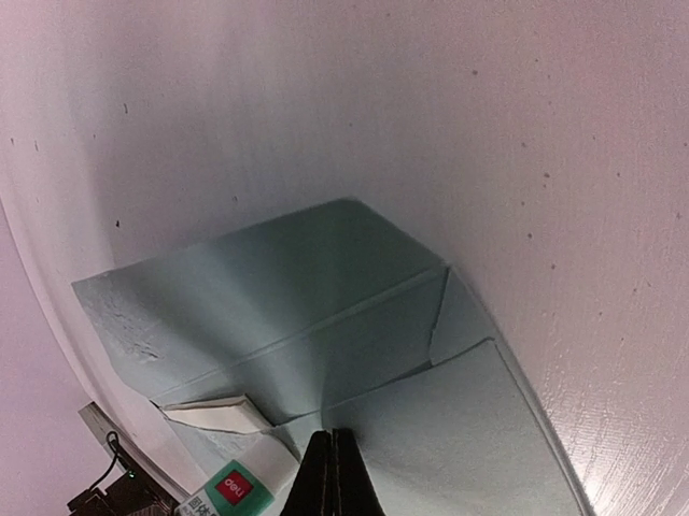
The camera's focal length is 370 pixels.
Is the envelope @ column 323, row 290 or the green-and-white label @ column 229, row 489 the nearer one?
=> The envelope
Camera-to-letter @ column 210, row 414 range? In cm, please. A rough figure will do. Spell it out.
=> Thirteen centimetres
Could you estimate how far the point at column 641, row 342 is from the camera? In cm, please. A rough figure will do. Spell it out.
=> Four centimetres
